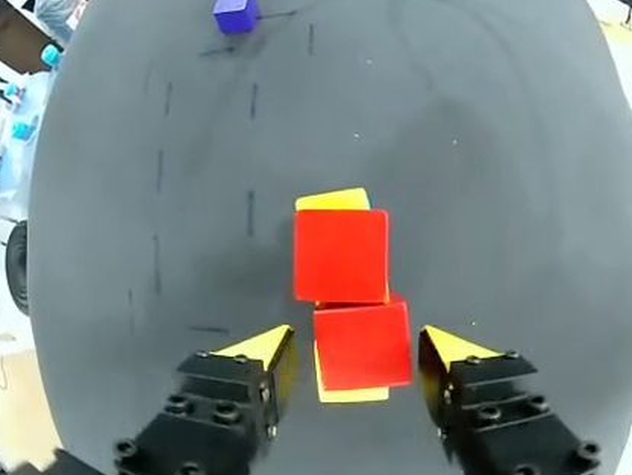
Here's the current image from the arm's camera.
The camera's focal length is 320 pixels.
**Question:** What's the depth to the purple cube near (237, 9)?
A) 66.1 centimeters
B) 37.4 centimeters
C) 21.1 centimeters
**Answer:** C

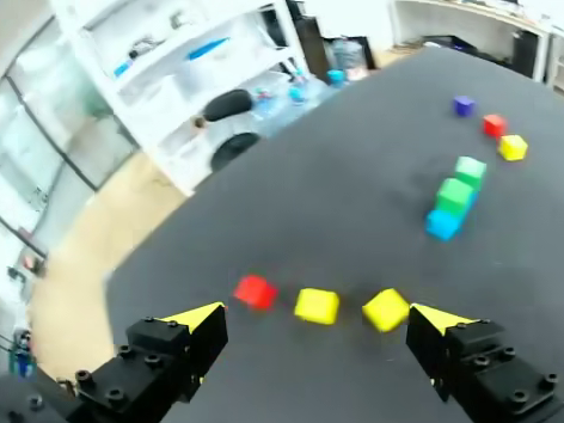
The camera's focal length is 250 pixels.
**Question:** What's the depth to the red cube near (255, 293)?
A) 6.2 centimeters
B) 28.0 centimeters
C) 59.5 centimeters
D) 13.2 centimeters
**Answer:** B

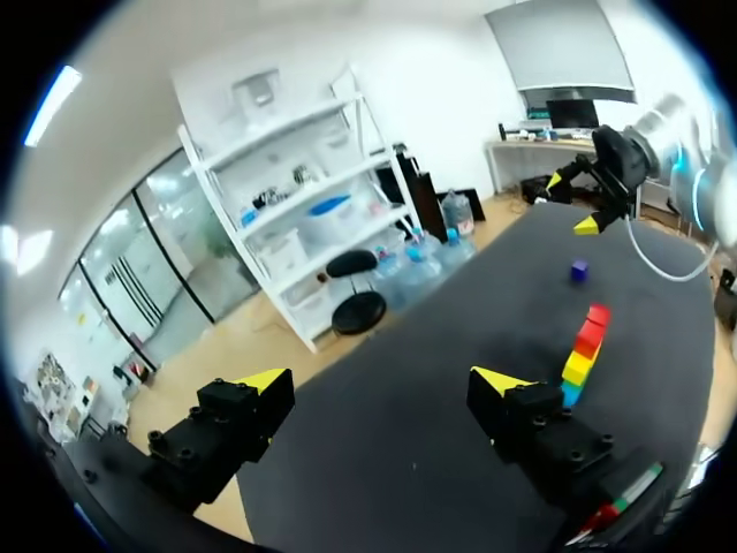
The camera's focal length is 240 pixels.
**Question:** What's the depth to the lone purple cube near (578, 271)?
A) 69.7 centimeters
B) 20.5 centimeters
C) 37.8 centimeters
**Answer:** C

